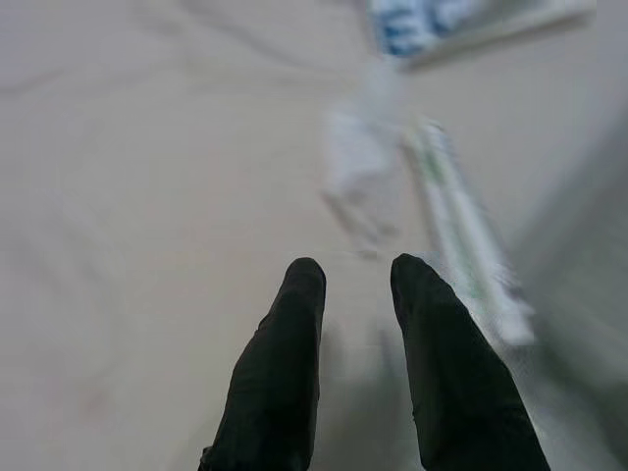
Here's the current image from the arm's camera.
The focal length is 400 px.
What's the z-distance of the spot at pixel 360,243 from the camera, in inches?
around 9.7 inches

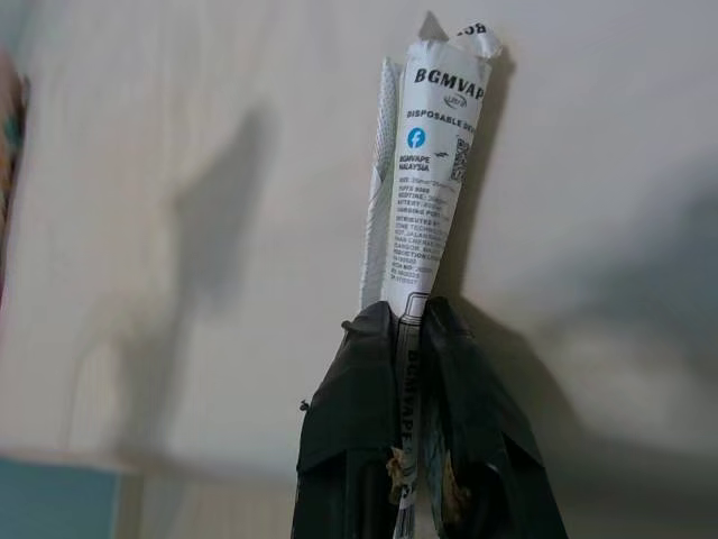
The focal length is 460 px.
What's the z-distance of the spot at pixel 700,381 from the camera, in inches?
around 2.9 inches

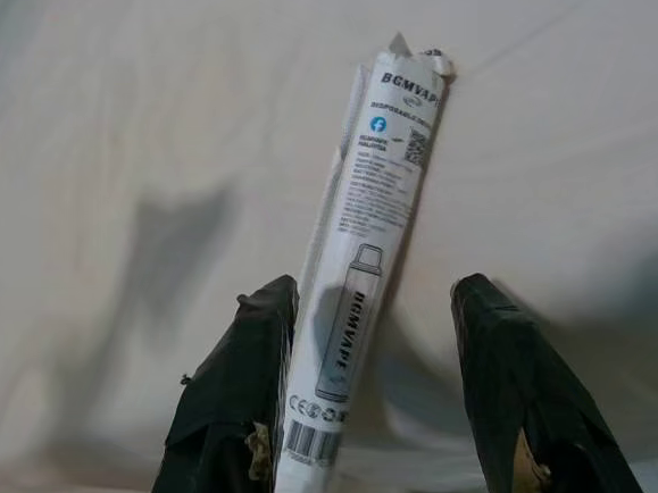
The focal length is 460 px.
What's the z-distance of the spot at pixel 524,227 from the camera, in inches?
around 4.1 inches

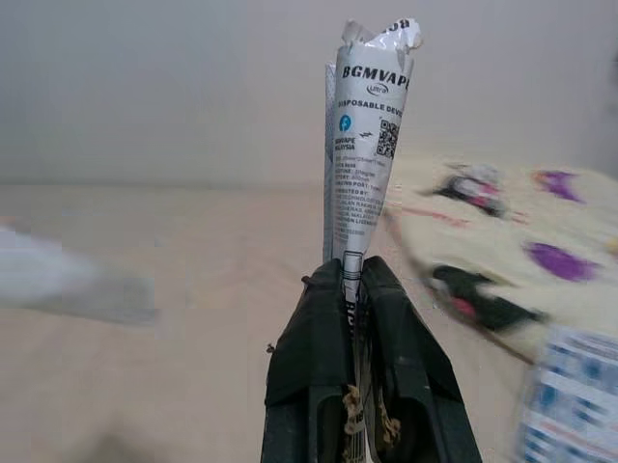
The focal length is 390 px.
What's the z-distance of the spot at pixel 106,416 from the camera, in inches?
around 17.5 inches

